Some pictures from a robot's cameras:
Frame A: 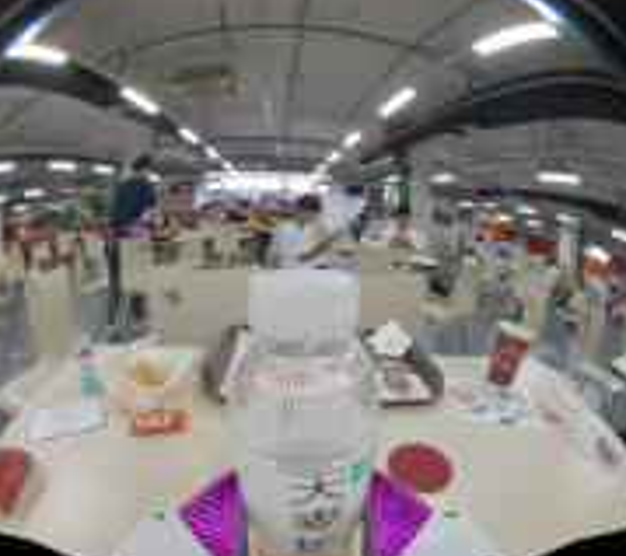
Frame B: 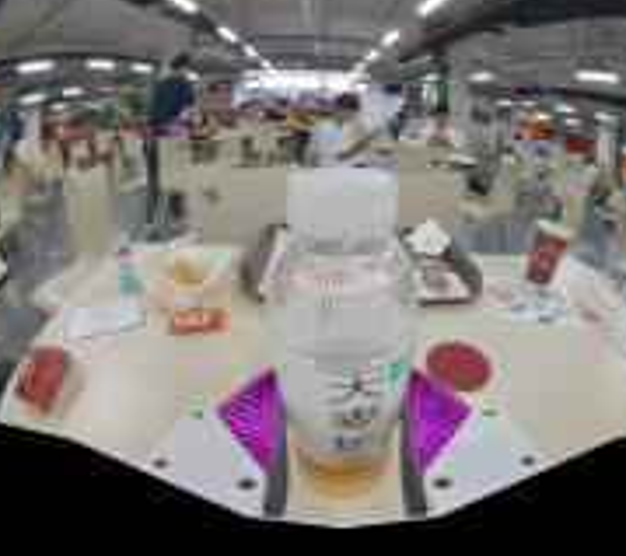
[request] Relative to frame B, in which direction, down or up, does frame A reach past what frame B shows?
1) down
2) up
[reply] 2
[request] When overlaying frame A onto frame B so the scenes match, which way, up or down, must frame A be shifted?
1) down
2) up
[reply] 2
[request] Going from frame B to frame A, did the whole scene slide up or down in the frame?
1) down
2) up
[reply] 1
